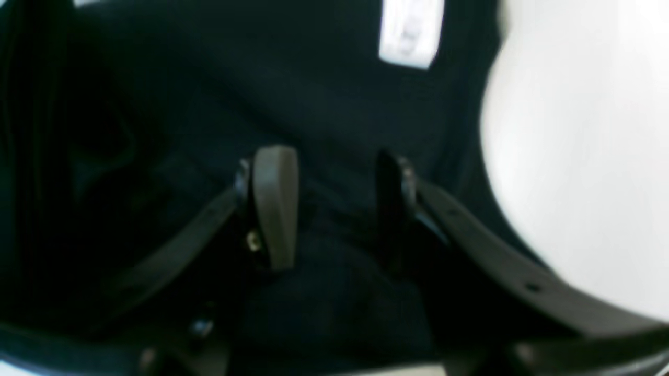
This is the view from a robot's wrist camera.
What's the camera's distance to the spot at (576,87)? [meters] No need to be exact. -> 0.19 meters
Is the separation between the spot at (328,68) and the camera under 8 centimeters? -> no
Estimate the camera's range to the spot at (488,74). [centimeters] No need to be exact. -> 18 centimeters
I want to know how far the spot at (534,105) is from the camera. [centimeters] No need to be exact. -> 18 centimeters
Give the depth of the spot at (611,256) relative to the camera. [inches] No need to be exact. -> 7 inches
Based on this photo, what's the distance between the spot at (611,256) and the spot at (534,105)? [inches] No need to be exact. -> 4 inches
